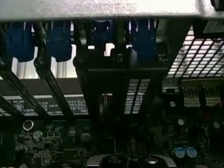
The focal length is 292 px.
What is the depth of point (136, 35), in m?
0.143
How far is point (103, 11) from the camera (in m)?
0.114
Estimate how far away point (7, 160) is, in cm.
22.9
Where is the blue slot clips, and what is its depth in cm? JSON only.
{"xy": [59, 44], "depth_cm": 14.0}
